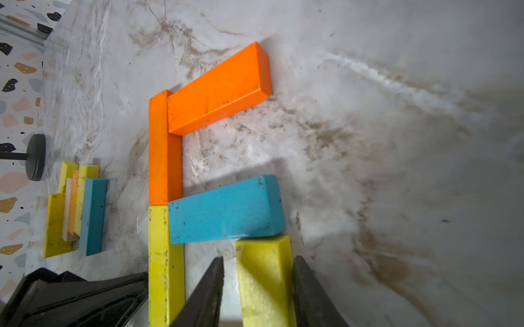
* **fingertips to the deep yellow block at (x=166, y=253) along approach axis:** 3 centimetres
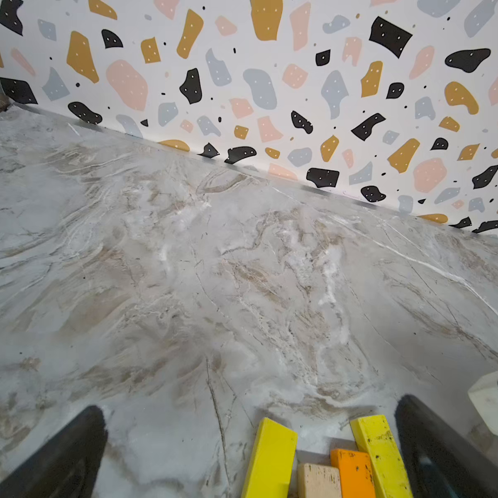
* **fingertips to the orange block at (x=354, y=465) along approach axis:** 7 centimetres
